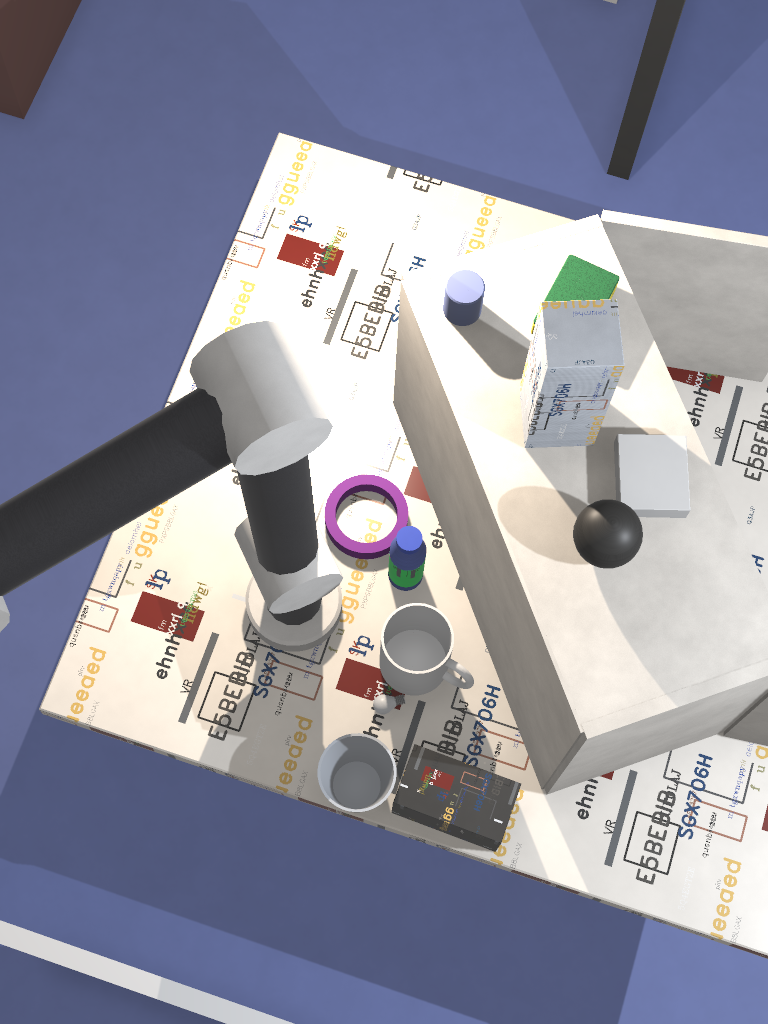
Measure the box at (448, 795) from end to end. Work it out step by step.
Physical size ≈ 12.6 cm
Edge pixels: (402, 778), (509, 818)
Apparent size = √((509 − 402)² + (818 − 778)²) = 114 px
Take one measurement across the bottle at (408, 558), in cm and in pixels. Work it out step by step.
Physical size ≈ 4.0 cm
Edge pixels: (389, 556), (424, 560)
Apparent size = √((424 − 389)² + (560 − 556)²) = 35 px
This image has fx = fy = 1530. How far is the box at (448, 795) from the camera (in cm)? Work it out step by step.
Depth = focal length × physical size / apparent size = 1530 × 12.6 / 114 = 169.1 cm
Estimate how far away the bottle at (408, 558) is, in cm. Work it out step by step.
Depth = focal length × physical size / apparent size = 1530 × 4.0 / 35 = 174.9 cm
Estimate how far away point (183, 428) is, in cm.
123.8
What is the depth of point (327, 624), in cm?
180.3
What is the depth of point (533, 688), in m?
1.63
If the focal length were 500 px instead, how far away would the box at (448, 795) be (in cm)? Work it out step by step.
Depth = focal length × physical size / apparent size = 500 × 12.6 / 114 = 55.3 cm
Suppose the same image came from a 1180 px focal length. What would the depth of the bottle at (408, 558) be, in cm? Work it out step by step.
Depth = focal length × physical size / apparent size = 1180 × 4.0 / 35 = 134.9 cm
